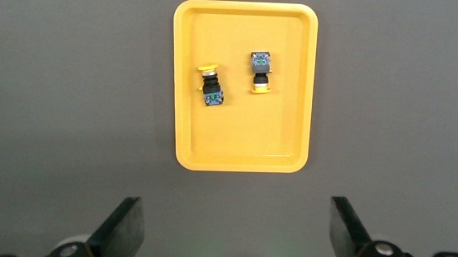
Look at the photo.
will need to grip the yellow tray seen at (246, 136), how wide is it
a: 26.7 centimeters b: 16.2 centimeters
a
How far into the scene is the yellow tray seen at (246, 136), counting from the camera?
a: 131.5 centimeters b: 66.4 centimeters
b
